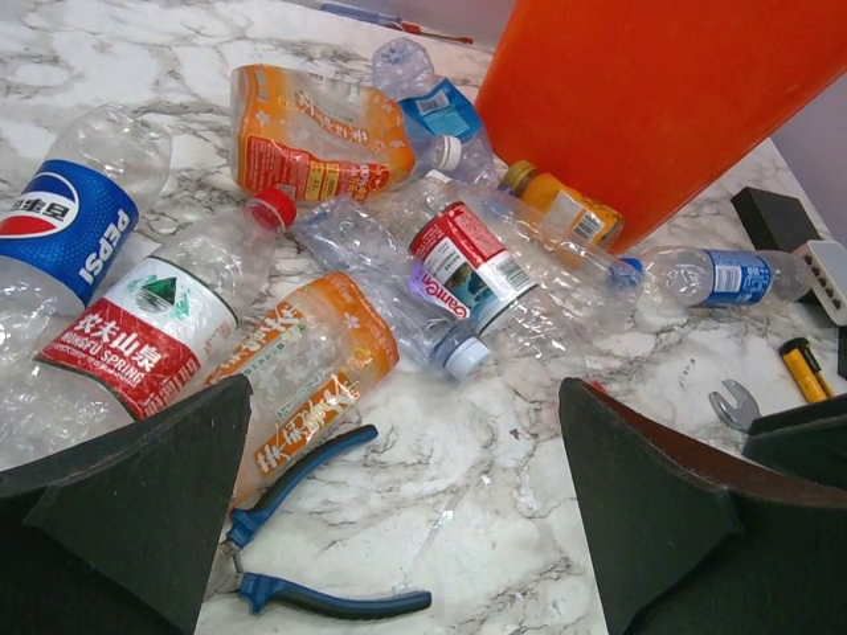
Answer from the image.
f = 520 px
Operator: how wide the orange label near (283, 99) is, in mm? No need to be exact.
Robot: 141 mm.
